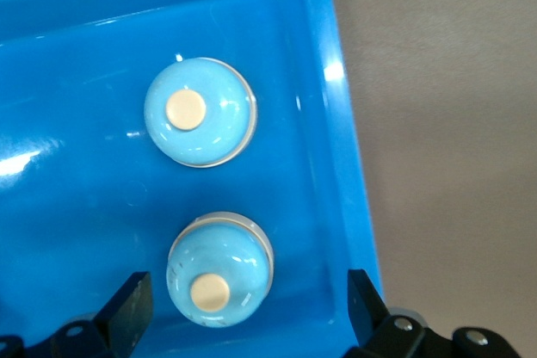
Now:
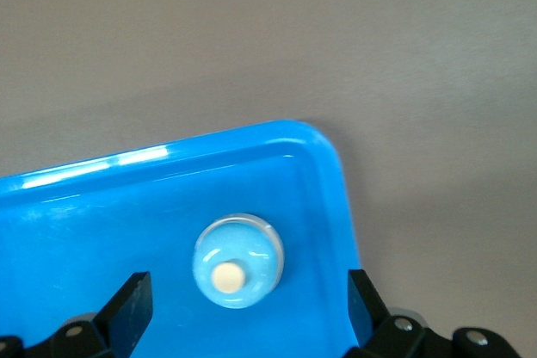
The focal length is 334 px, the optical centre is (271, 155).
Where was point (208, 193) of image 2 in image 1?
[171, 38]
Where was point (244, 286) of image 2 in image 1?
[214, 126]
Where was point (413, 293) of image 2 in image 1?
[416, 156]
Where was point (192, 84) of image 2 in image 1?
out of view
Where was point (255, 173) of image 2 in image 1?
[228, 11]
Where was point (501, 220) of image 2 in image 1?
[517, 67]
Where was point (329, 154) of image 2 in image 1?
out of view
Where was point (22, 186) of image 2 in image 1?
out of view
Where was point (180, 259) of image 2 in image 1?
[136, 123]
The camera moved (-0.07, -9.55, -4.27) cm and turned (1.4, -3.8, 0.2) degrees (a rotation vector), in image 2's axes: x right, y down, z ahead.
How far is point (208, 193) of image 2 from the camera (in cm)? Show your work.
Match in image 1: (171, 38)
Lens distortion: small
Corrected for the turn = (171, 38) rotated by (-1.4, 3.8, -0.2) degrees = (195, 49)
Shift in y = 49 - 193 = -144 px
Pixels from centre = 49 - 155 = -106 px
Depth = (focal length × move down - pixels from centre × move ahead) / shift = (334 × (-9.55) - (-106) × (-4.27)) / (-144) = (-3189.7 - 452.62) / (-144) = -3642.32 / (-144) = 25.3 cm
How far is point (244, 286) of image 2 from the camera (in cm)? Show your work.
Match in image 1: (214, 126)
Lens distortion: small
Corrected for the turn = (214, 126) rotated by (-1.4, 3.8, -0.2) degrees = (237, 135)
Shift in y = 135 - 286 = -151 px
Pixels from centre = 135 - 155 = -20 px
Depth = (focal length × move down - pixels from centre × move ahead) / shift = (334 × (-9.55) - (-20) × (-4.27)) / (-151) = (-3189.7 - 85.4) / (-151) = -3275.1 / (-151) = 21.7 cm
